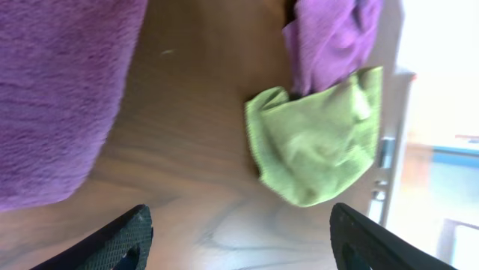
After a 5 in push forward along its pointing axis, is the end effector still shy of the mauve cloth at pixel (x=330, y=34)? yes
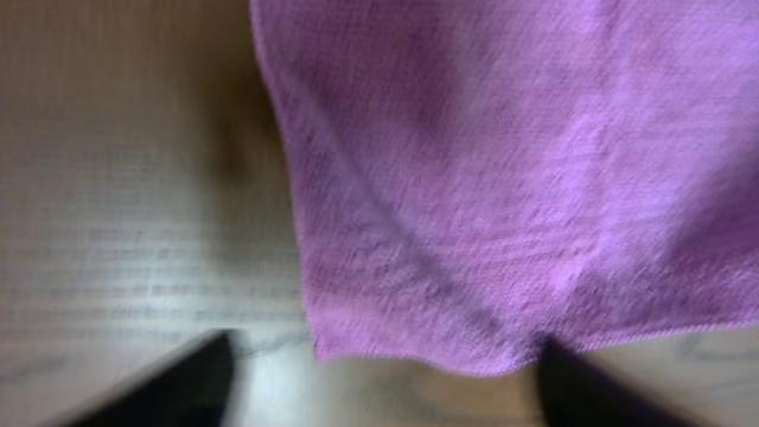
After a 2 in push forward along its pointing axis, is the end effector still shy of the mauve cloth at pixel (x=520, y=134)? yes
